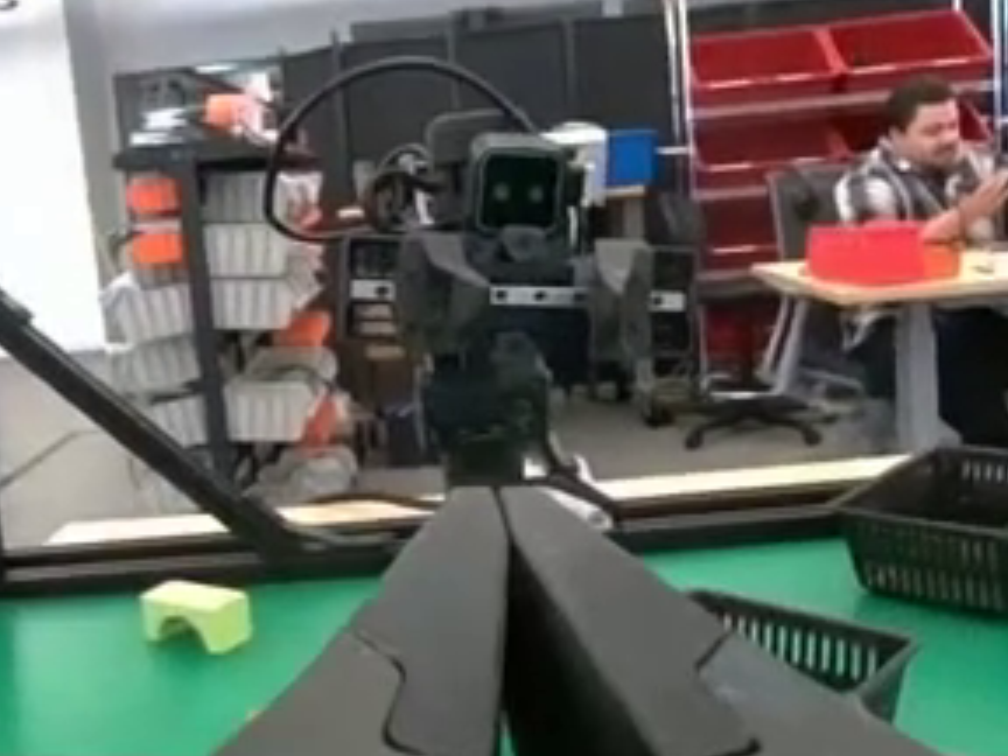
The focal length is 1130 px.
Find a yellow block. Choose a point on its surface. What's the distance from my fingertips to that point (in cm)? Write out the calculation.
Where the fingertips would meet: pixel (494, 530), depth: about 10.9 cm
Yellow block: pixel (187, 607), depth: about 66.3 cm
Ahead = object depth - fingertip depth = 66.3 - 10.9 = 55.4 cm
Right of the fingertips: about -12.6 cm
Down from the fingertips: about 14.0 cm
Total distance = sqrt(ahead^2 + right^2 + down^2) = sqrt(55.4^2 + (-12.6)^2 + 14.0^2) = 58.5 cm
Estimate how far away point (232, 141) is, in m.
2.877
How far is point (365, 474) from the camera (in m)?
3.411
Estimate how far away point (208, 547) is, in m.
0.804
